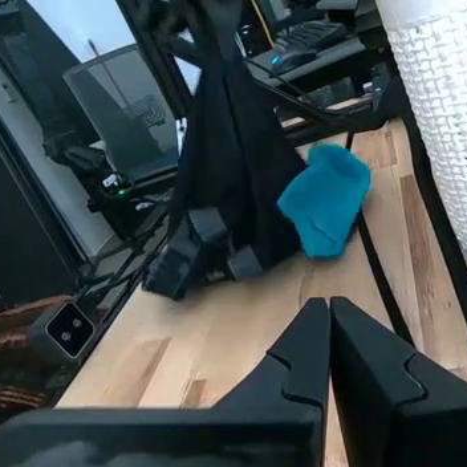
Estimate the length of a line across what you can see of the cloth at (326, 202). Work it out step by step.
Physical size ~ 7.1 cm
Endpoints: (287, 187), (356, 214)
Size in pixels = sqrt((356 - 287)**2 + (214 - 187)**2) = 74 px
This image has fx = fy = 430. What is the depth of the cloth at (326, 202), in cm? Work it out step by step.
Depth = focal length * physical size / size in pixels = 430 * 7.1 / 74 = 41.3 cm
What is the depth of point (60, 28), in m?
2.57
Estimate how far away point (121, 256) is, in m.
2.62
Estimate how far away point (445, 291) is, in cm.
31.9
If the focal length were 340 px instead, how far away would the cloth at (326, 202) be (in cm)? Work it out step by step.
Depth = focal length * physical size / size in pixels = 340 * 7.1 / 74 = 32.6 cm
